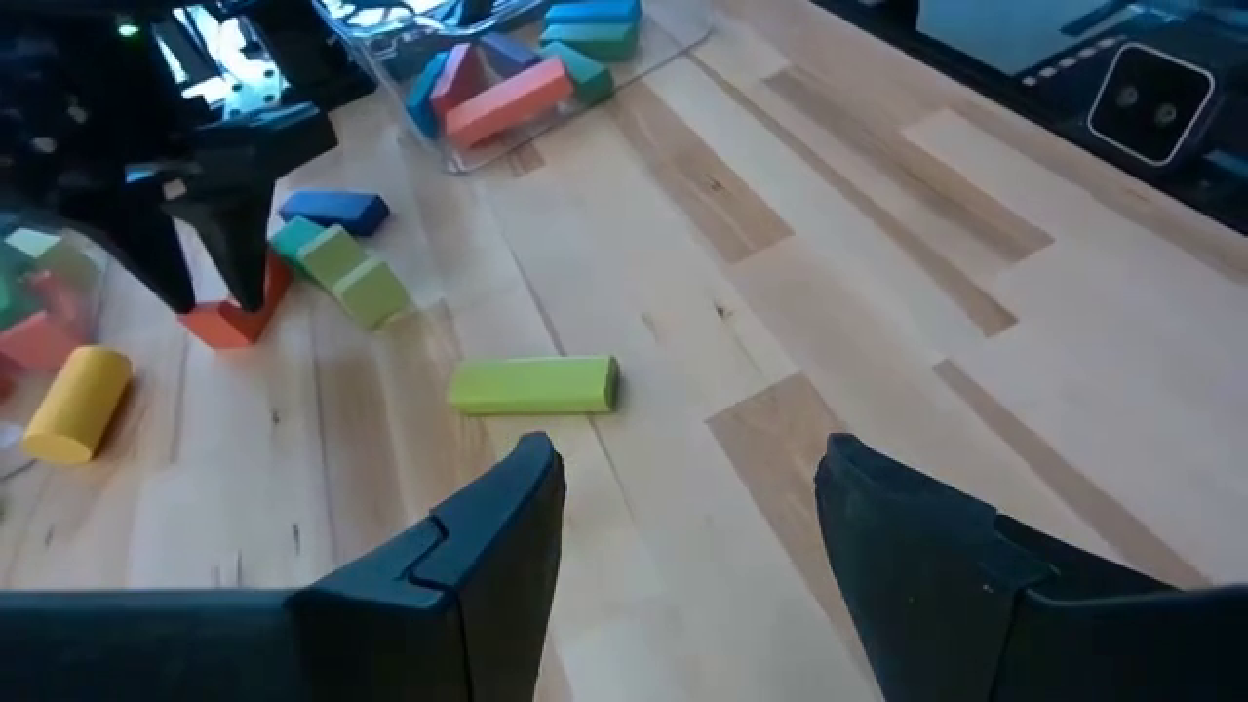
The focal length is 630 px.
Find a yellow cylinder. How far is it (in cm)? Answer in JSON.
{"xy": [71, 420], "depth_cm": 32.4}
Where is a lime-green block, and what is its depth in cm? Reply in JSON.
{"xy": [521, 387], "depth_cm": 27.9}
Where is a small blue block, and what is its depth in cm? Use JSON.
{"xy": [357, 211], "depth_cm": 39.2}
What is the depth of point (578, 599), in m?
0.229
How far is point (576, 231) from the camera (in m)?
0.357
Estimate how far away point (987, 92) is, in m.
0.349
